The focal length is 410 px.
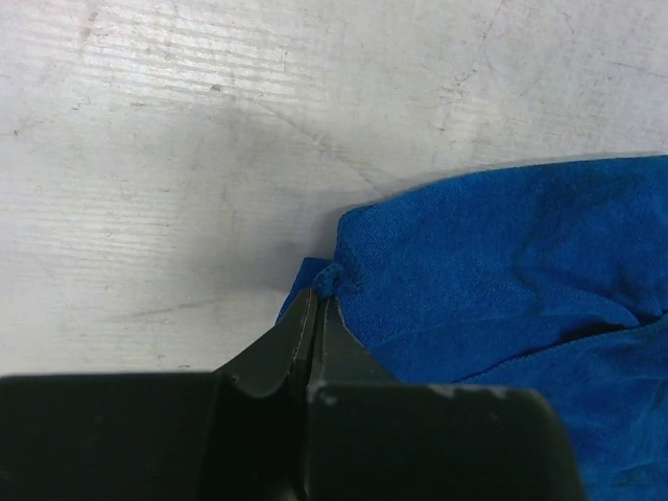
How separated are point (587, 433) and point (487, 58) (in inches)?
9.66

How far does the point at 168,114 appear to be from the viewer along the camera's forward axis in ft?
0.533

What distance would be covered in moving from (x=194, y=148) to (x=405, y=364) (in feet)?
0.500

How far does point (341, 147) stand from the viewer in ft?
0.606

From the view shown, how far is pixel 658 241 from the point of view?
0.773 feet

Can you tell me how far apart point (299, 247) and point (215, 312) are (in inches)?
1.96

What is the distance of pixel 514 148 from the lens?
0.207 meters

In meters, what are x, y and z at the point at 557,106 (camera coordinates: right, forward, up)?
(0.115, 0.206, 0.075)

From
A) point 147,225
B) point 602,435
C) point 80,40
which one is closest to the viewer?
point 80,40

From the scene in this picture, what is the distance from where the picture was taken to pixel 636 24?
20.3 cm

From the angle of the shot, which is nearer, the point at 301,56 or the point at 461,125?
the point at 301,56

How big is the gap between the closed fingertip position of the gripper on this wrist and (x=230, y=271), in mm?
59

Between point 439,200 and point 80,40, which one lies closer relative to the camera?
point 80,40

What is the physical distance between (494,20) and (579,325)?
17.7 centimetres

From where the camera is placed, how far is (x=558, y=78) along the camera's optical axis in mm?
201

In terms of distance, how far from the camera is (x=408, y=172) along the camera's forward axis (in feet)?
0.645

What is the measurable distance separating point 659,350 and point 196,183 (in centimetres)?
29.1

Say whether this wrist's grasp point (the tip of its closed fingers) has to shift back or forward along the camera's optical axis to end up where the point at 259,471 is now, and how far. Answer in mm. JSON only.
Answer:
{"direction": "back", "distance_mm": 98}

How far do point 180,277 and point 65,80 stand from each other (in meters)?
0.087

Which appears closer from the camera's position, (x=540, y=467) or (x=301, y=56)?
(x=540, y=467)

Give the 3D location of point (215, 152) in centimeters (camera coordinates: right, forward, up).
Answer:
(-4.9, 17.1, 4.3)

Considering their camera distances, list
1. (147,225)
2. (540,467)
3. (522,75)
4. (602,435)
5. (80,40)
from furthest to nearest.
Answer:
(602,435) > (522,75) > (147,225) > (80,40) > (540,467)

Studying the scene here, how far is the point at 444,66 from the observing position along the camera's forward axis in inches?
7.28

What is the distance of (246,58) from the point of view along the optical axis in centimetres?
16.3

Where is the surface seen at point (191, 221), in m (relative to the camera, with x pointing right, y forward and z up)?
(-0.061, 0.178, 0.014)

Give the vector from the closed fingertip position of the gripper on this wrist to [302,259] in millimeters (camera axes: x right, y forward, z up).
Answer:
(-9, 47, 15)

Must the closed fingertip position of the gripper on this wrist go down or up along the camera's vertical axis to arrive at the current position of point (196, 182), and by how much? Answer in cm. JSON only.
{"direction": "up", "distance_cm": 4.8}
